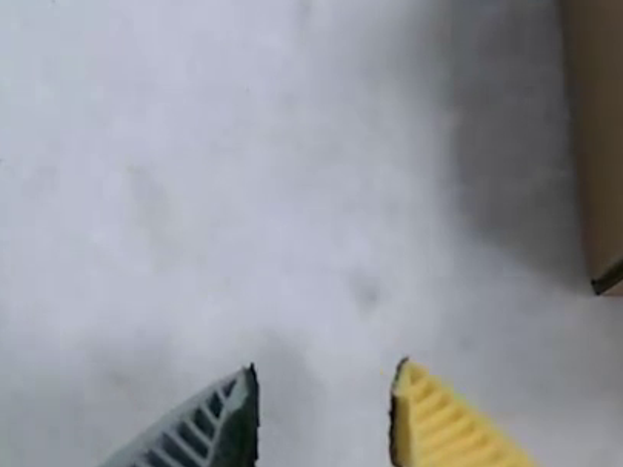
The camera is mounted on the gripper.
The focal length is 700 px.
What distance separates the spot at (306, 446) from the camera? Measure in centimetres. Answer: 17.1 centimetres.
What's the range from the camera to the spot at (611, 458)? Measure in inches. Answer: 6.6 inches.
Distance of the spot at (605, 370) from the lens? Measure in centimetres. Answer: 17.3 centimetres.
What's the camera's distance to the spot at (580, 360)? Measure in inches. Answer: 6.9 inches.
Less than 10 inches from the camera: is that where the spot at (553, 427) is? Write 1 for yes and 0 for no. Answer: 1
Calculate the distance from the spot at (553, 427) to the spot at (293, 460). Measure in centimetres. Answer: 6.3 centimetres.
